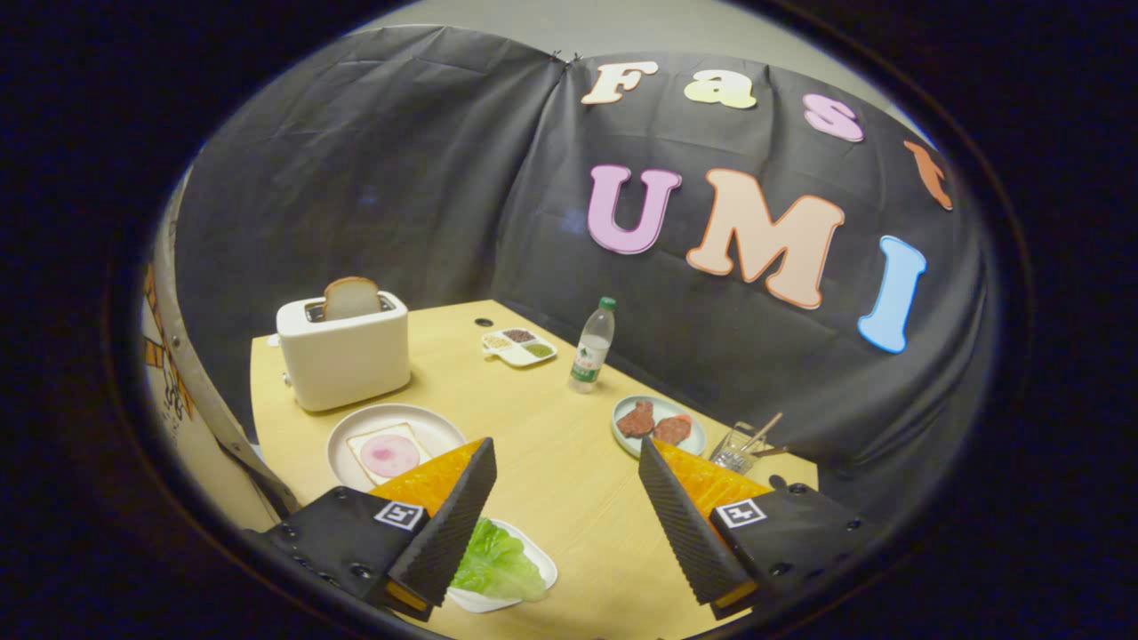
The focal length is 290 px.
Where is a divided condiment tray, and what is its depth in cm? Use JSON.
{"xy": [519, 347], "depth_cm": 69.9}
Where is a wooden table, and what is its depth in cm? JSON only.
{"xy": [569, 498], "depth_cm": 34.8}
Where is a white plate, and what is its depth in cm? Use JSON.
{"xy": [436, 428], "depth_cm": 38.2}
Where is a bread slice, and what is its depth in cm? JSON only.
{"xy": [369, 444], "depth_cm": 29.0}
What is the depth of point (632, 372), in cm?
85.6
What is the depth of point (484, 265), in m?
1.03
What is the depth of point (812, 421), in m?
0.53
